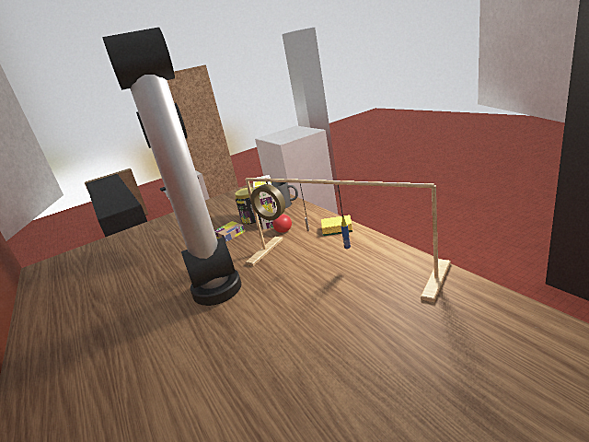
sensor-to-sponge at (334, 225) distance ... 1.18 meters
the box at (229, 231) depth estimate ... 1.29 meters
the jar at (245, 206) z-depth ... 1.35 meters
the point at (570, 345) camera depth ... 0.66 meters
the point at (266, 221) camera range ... 1.31 meters
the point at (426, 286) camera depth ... 0.86 meters
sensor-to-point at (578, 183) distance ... 1.68 meters
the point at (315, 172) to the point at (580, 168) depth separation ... 1.16 meters
